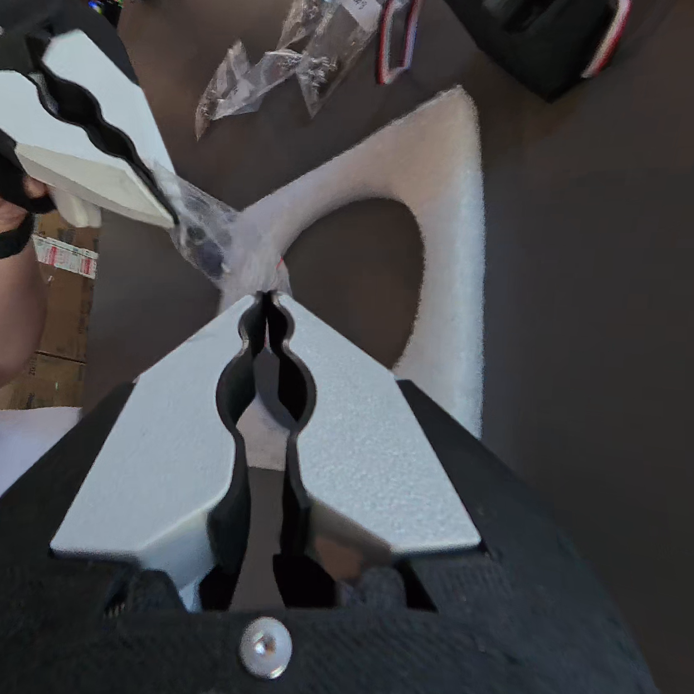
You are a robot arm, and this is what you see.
Q1. What is the direct line distance between the bag at (207, 234) and pixel (504, 387)? Tell me briefly.
A1. About 119 mm, straight-line.

Q2. What is the direct line distance between pixel (119, 529) and pixel (298, 373)? Tell me briefly.
A2. About 49 mm, straight-line.

Q3. What is the direct line distance between pixel (655, 445) and pixel (501, 39)? Tell me briefly.
A3. About 100 mm, straight-line.

Q4. What is the direct line distance between pixel (369, 312) and pixel (543, 292)? Tell me briefly.
A4. About 54 mm, straight-line.

Q5. Say whether the bag at (207, 234) sits closer to the lens than pixel (543, 292) does. Answer yes or no.
A5. no

Q6. Which one is farther, camera-wise: pixel (369, 312) or pixel (501, 39)? Tell me briefly.
A6. I think pixel (369, 312).

